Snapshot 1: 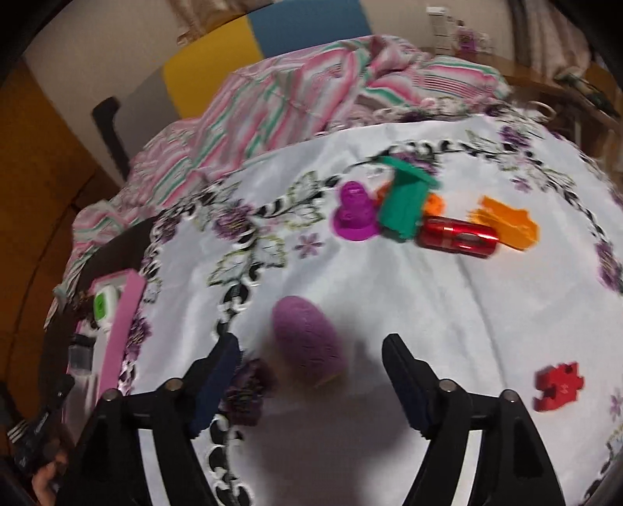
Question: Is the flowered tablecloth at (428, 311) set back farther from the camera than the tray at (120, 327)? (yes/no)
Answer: no

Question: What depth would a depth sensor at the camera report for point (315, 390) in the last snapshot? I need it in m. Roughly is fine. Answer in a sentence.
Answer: It's 0.16m away.

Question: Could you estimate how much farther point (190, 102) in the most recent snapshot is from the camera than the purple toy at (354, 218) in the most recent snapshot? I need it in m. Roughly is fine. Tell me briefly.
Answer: Around 0.43m, I think.

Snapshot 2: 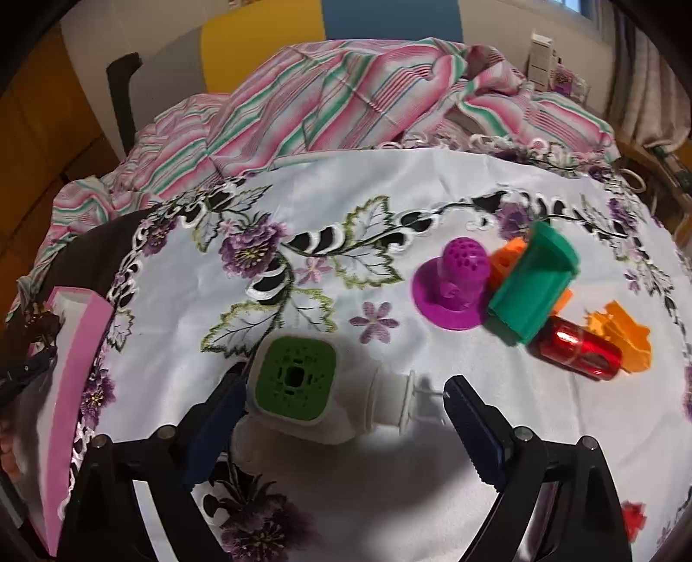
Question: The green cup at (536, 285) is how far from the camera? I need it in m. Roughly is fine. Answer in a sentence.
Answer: It's about 0.12m away.

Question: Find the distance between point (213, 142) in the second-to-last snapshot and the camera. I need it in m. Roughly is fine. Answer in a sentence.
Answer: The camera is 0.53m from point (213, 142) in the second-to-last snapshot.

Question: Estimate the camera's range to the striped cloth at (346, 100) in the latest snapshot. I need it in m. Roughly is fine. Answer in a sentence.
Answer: I'd estimate 0.32m.

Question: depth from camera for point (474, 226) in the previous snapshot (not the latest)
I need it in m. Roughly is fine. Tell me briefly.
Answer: 0.16m.

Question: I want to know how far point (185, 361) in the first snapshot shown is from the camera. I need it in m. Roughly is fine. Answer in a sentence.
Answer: The camera is 0.21m from point (185, 361) in the first snapshot shown.

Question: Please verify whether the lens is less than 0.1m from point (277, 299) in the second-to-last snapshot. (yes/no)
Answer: no

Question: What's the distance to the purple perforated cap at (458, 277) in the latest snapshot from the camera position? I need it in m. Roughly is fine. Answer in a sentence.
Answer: That's 0.14m.

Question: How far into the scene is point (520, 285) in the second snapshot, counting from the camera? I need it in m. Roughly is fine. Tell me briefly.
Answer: Roughly 0.13m from the viewpoint.

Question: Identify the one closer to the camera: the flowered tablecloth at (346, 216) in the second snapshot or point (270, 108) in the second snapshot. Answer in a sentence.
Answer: The flowered tablecloth at (346, 216) in the second snapshot is nearer the lens.

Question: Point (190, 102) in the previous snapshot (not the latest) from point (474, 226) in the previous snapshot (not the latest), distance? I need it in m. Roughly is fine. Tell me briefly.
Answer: About 0.97m, straight-line.

